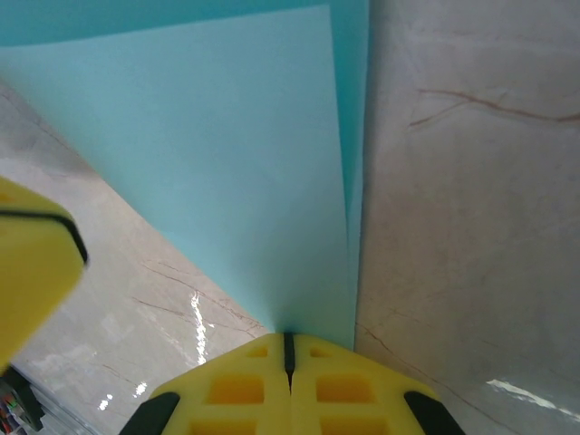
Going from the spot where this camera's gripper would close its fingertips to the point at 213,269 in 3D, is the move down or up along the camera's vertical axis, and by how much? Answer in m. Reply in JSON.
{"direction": "up", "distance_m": 0.021}

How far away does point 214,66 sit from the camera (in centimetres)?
6.5

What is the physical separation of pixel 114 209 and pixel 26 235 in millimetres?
44

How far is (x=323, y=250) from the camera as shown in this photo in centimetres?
7.3

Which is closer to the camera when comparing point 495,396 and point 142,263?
point 495,396

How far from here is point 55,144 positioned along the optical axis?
111mm

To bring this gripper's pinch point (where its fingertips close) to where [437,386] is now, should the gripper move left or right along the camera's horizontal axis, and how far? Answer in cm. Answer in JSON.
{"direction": "right", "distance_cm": 3.1}

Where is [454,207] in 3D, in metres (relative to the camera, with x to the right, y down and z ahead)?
(0.027, -0.002, 0.057)

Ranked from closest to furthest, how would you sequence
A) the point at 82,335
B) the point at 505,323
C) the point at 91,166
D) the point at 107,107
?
the point at 505,323 → the point at 107,107 → the point at 91,166 → the point at 82,335

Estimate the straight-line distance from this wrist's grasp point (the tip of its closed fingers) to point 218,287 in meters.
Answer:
0.026

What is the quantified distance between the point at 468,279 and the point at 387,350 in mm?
26

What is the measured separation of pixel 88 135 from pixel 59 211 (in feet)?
0.099

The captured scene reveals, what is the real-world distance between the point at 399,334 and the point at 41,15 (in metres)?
0.108

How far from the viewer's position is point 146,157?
3.37 inches

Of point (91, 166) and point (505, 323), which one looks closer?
point (505, 323)

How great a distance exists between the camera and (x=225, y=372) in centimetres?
7.0

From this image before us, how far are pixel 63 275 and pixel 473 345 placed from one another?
83mm

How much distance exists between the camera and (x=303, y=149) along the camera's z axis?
6.4 cm

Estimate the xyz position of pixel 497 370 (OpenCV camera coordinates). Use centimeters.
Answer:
(3.9, 2.8, 6.6)

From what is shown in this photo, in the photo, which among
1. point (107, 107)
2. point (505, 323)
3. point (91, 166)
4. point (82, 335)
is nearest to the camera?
point (505, 323)

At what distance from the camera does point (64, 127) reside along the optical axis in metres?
0.102

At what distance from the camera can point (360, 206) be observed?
6.5cm

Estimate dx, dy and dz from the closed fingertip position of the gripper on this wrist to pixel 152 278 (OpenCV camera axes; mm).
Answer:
(-45, -16, 23)

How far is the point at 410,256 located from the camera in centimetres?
6.5

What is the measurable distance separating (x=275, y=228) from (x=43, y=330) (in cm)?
20.3

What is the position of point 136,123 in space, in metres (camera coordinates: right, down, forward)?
(-0.034, -0.022, 0.081)

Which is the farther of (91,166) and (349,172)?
(91,166)
